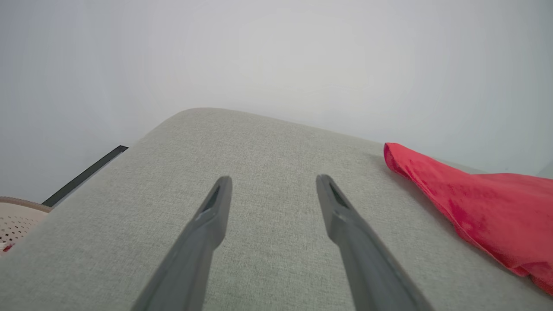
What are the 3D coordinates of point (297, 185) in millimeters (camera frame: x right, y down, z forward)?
(29, 48, 276)

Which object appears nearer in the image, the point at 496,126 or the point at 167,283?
the point at 167,283

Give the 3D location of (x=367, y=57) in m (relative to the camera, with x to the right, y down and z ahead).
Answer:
(0.222, -0.217, 0.500)

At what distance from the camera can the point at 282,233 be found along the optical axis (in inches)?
8.67

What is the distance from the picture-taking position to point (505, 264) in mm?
208

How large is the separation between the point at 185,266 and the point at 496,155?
34.96 inches

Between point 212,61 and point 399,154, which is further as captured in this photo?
point 212,61

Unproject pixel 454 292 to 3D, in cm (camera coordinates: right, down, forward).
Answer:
(16.9, 13.5, 18.7)

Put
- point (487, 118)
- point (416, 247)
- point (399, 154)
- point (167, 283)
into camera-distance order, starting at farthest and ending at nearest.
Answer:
point (487, 118) → point (399, 154) → point (416, 247) → point (167, 283)

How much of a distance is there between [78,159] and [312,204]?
782 millimetres

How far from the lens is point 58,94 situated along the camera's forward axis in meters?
0.543

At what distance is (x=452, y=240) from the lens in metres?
0.229

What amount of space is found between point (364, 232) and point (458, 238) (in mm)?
253

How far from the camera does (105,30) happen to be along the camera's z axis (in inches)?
21.81

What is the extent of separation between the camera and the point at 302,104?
58.5 cm

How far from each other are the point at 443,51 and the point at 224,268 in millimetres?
616

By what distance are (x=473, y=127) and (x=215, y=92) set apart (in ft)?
2.391

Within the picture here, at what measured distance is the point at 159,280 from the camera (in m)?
0.055

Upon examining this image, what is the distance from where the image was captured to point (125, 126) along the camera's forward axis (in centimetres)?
72.8

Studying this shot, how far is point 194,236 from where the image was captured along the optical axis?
0.070m

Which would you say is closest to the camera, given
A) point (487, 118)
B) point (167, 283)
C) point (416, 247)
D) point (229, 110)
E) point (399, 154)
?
point (167, 283)

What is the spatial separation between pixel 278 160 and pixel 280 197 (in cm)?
7.0

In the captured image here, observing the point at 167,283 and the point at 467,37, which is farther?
the point at 467,37
